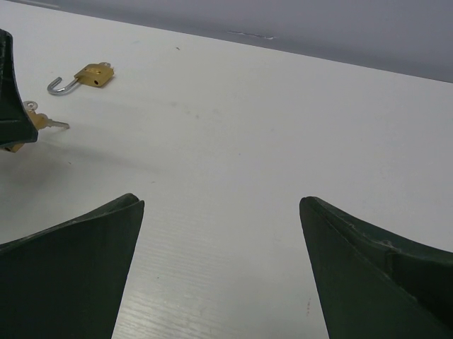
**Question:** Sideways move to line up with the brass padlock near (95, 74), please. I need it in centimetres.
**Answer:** Left by 20.3 centimetres

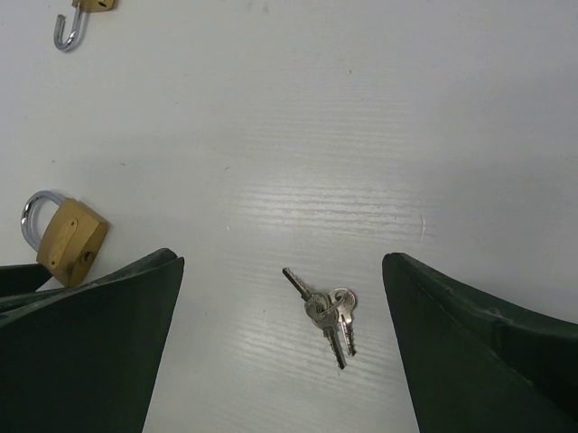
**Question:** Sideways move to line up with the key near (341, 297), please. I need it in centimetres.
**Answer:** Right by 3.8 centimetres

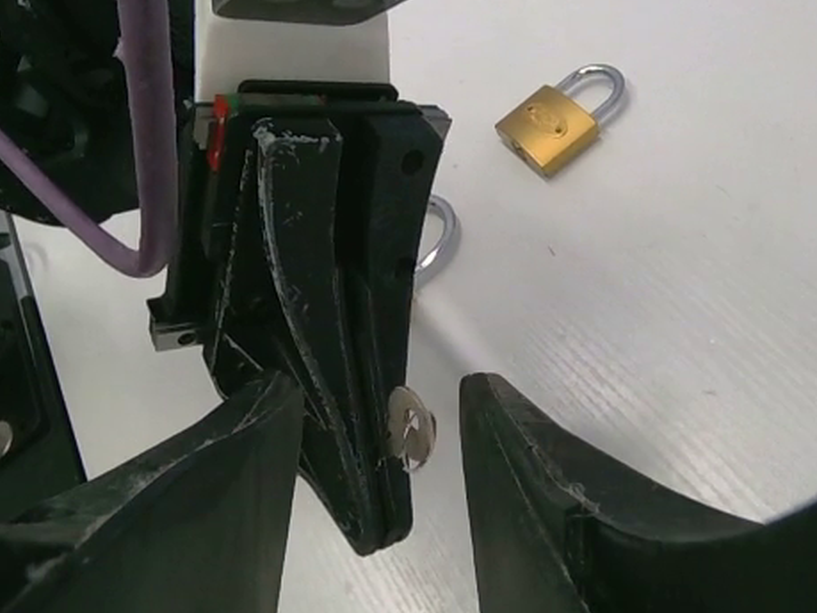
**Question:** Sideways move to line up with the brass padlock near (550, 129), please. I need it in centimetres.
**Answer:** Right by 9.1 centimetres

